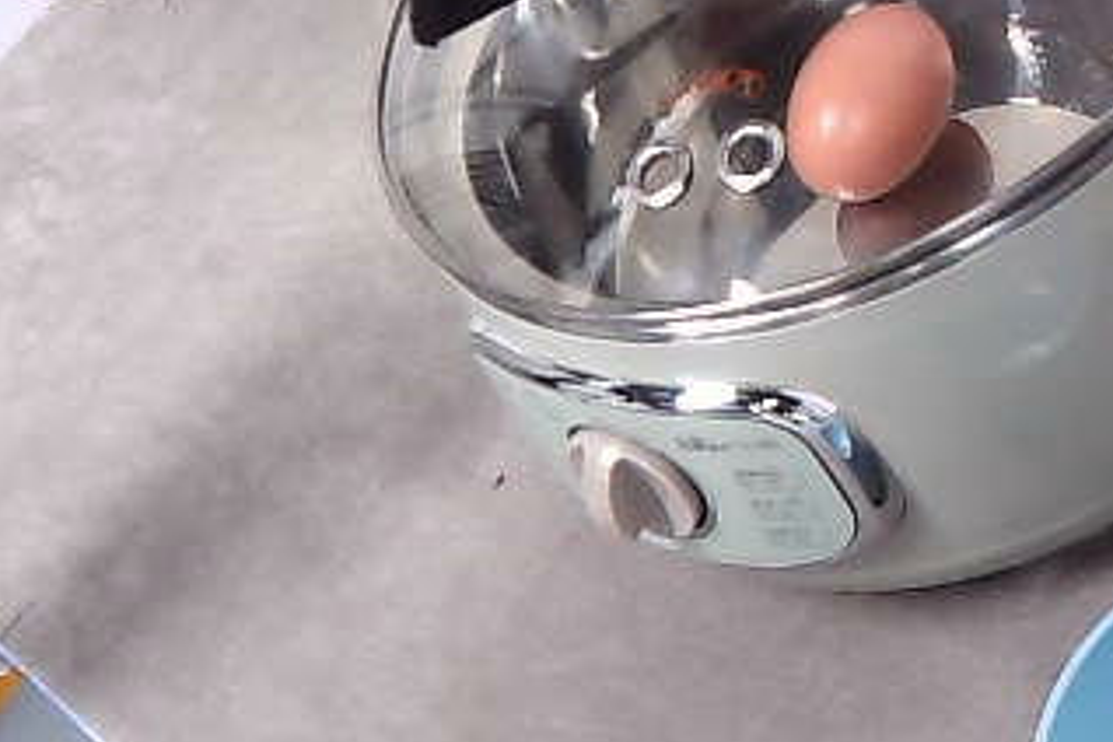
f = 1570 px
If I poke the left side of the brown egg @ x=869, y=96, as seen in the image, does it move closer to the lid?

No.

If you sort the lid and the brown egg @ x=869, y=96 by x ascending, which is at index 0, the lid or the brown egg @ x=869, y=96?

The lid.

